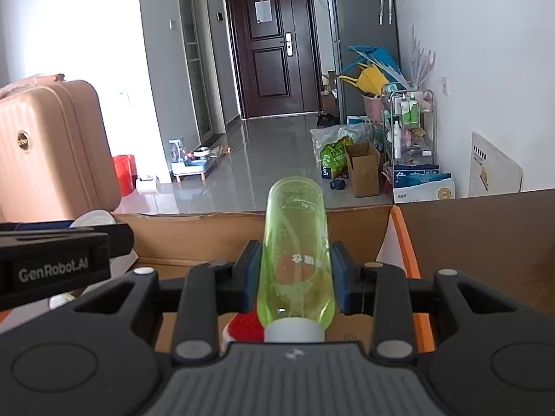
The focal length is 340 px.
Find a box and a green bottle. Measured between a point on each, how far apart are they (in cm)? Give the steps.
Box: pixel (362, 156), depth ≈ 208.4 cm
Green bottle: pixel (295, 299), depth ≈ 10.8 cm
Offset across the image ≈ 42.7 cm
Depth offset = 208.4 − 10.8 = 197.6 cm
Total distance = √(offset across the image² + depth offset²) = √(42.7² + 197.6²) = 202.2 cm
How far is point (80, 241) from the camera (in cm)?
10.5
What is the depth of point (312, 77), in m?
4.506
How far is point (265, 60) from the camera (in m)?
4.496
